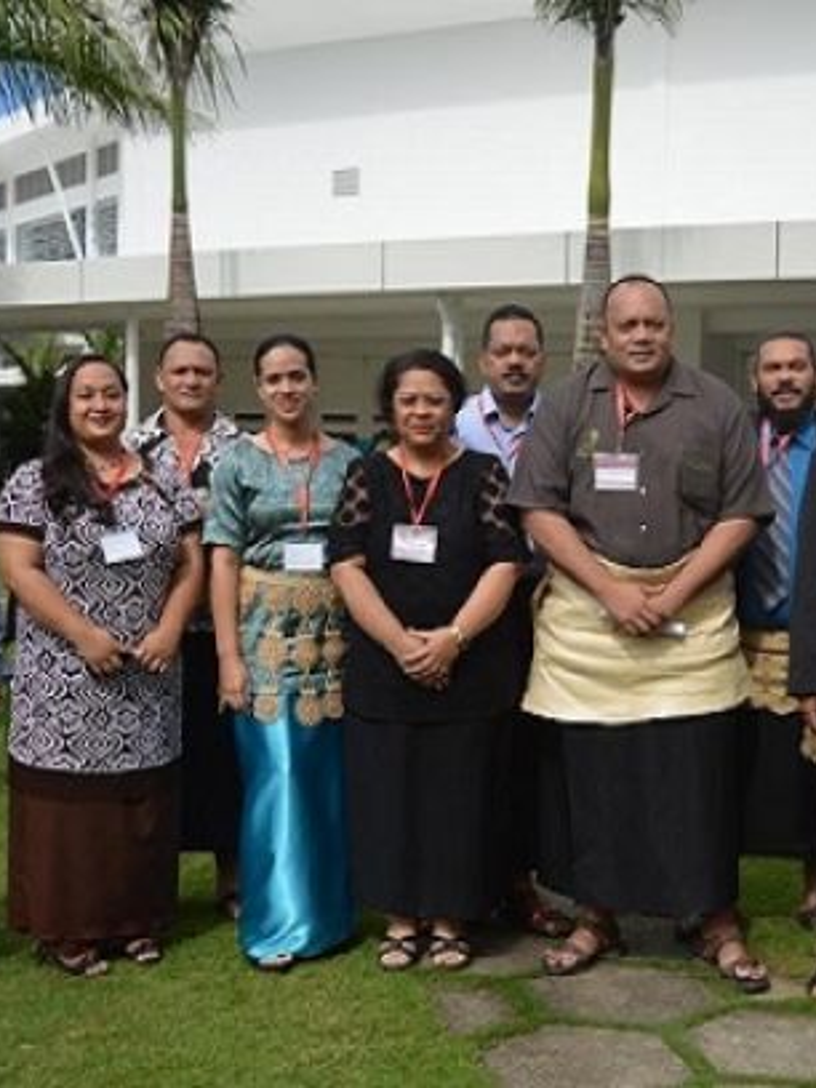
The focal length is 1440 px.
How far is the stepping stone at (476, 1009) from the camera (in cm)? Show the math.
Endpoints: (440, 1011), (510, 1012)
True span ≈ 18.0 cm
Span in the image = √((510 - 440)² + (1012 - 1011)²) = 70 px
Depth = focal length × true span / span in the image = 1440 × 18.0 / 70 = 370.3 cm
